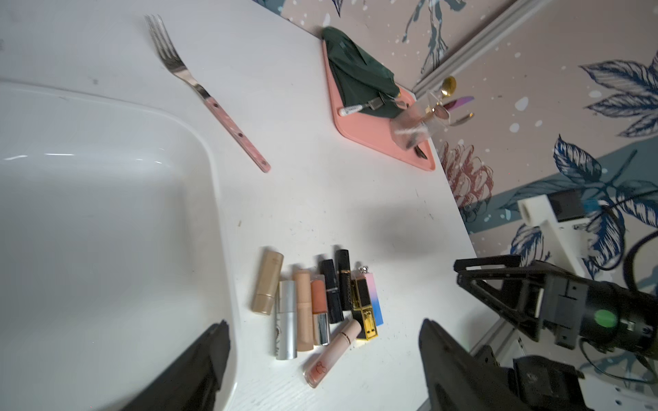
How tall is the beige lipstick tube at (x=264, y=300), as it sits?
0.020 m
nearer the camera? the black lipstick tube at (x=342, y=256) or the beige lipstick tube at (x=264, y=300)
the beige lipstick tube
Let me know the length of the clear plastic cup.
0.136 m
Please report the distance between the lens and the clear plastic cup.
0.544 m
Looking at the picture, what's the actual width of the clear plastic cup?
0.088 m
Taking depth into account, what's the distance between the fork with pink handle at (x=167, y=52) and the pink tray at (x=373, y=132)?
0.404 m
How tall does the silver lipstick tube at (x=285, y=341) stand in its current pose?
0.022 m
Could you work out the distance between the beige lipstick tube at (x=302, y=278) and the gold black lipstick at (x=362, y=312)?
0.103 m
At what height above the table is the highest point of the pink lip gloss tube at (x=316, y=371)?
0.019 m
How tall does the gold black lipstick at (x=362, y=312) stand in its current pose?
0.023 m
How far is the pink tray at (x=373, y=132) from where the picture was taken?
0.545 m
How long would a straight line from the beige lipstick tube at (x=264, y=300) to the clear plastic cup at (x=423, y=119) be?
0.505 m
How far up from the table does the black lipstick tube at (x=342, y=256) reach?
0.020 m
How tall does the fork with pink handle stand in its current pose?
0.022 m
